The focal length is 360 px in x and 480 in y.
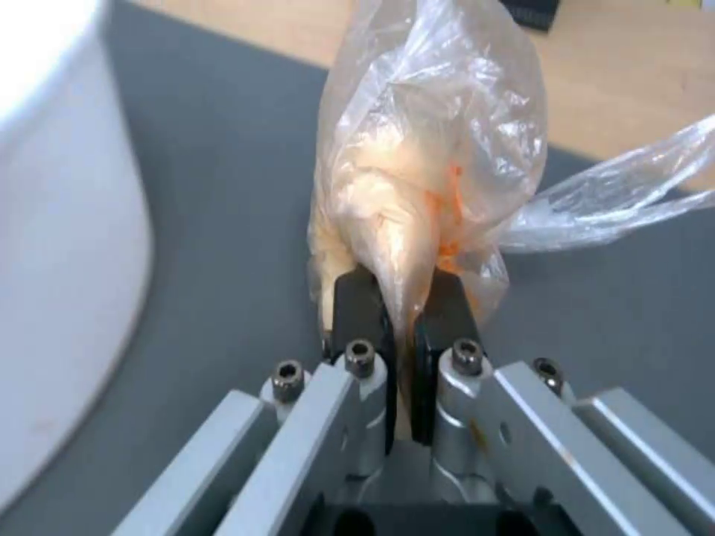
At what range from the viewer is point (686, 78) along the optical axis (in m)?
0.264

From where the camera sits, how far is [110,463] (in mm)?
133

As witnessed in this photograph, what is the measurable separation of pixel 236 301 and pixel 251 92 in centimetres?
14.5

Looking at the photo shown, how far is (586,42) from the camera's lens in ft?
0.972

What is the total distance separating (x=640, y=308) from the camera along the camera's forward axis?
6.35 inches

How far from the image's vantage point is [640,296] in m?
0.164

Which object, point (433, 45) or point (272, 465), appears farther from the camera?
point (433, 45)

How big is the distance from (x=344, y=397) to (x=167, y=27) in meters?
0.354

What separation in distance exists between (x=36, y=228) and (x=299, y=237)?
0.347 ft

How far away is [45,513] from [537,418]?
160mm

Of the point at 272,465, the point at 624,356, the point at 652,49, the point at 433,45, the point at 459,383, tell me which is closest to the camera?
the point at 272,465

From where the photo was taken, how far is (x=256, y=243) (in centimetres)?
18.7

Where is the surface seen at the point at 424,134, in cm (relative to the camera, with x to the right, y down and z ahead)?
(2.1, -3.3, 11.8)

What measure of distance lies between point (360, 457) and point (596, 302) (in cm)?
13.3

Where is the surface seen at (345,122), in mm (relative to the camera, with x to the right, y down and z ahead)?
(-5, -38, 127)

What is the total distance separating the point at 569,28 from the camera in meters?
0.312

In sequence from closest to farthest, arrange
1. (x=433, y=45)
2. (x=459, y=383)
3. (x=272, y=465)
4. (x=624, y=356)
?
(x=272, y=465) → (x=459, y=383) → (x=433, y=45) → (x=624, y=356)

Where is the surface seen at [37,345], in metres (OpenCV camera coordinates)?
(-0.107, 0.019, 0.118)

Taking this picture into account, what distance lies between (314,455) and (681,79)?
1.121 feet

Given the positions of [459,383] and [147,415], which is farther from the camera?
[147,415]

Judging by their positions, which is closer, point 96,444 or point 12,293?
point 12,293

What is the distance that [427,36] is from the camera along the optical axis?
122 mm

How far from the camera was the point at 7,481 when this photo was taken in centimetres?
12.3
